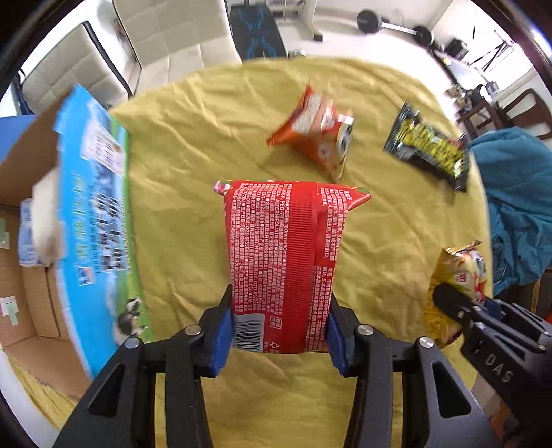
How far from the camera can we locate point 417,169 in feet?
0.60

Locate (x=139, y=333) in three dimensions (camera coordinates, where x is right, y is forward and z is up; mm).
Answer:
(-119, 140, -86)

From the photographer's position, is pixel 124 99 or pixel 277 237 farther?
pixel 124 99

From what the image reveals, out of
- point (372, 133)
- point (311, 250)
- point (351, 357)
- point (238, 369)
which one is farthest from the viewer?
point (372, 133)

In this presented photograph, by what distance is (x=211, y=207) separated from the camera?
17.4cm

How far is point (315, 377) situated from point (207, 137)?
0.25 m

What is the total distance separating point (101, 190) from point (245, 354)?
0.19 meters

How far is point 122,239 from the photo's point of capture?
15.0cm

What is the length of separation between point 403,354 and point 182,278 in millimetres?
167

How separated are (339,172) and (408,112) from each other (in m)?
0.14

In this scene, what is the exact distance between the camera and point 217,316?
85 mm

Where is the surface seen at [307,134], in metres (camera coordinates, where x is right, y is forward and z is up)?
(0.026, 0.168, 0.085)

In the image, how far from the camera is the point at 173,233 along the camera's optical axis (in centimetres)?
17.0

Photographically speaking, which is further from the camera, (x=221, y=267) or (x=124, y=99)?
(x=124, y=99)

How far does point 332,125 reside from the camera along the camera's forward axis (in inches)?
6.52

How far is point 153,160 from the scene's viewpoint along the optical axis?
0.570 ft

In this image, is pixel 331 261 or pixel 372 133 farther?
pixel 372 133

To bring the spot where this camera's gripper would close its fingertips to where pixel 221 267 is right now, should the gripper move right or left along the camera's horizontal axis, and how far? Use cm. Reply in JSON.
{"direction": "left", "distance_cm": 4.5}

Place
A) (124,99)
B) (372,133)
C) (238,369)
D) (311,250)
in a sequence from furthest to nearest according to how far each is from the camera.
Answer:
(124,99) → (372,133) → (238,369) → (311,250)

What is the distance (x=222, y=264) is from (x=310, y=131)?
5.34 inches

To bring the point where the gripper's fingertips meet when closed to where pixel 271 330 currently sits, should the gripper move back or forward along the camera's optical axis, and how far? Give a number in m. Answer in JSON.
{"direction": "back", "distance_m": 0.038}

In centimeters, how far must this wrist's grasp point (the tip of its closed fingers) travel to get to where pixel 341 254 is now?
7.1

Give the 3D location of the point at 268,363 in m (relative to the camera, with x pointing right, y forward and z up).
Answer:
(-0.008, 0.162, -0.115)

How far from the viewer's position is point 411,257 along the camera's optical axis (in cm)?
17.3

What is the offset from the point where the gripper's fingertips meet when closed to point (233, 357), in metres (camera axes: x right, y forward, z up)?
(-0.038, 0.031, -0.075)

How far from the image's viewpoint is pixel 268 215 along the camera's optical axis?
0.289 ft

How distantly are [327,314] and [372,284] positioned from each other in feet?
0.33
